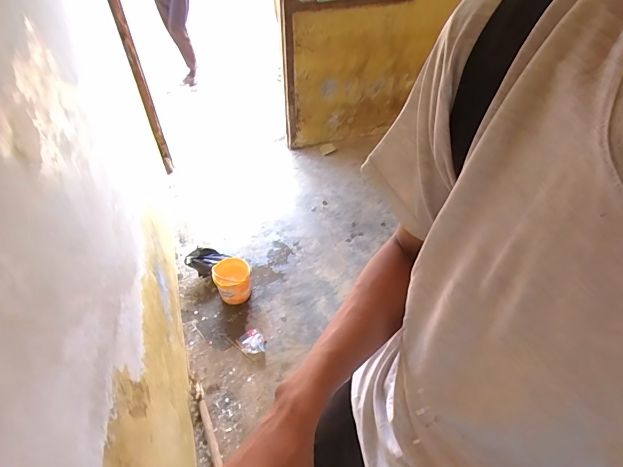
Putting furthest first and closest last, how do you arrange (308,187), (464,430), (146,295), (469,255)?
(308,187) → (146,295) → (464,430) → (469,255)

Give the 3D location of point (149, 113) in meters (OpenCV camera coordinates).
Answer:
(-0.749, -0.556, 1.738)

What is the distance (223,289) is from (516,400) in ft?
4.539

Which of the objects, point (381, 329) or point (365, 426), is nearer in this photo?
point (381, 329)

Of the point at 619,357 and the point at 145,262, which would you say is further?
the point at 145,262

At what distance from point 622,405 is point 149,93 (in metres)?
1.749

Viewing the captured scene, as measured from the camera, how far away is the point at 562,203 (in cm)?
20.0

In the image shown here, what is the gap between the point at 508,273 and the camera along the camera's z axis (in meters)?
0.243

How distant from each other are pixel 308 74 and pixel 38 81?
1708mm

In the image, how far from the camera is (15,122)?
1.821 feet

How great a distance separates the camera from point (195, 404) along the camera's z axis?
4.393ft

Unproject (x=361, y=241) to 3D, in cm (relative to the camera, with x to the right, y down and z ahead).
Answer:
(25.6, 3.9, 190.7)

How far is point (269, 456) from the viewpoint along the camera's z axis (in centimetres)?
30.8

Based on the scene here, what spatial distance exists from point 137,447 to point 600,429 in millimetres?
795

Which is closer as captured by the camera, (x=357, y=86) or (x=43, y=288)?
(x=43, y=288)

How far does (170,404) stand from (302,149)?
1694mm

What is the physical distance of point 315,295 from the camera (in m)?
1.678

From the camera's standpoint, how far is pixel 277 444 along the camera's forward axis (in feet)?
1.029

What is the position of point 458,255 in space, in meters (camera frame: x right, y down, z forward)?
(0.112, 0.017, 0.286)

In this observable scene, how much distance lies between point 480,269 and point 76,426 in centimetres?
58.5

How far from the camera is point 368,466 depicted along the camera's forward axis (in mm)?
480

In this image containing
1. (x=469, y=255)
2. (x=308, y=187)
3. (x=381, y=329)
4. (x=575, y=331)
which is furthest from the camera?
(x=308, y=187)

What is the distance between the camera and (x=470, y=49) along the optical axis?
24.0 centimetres
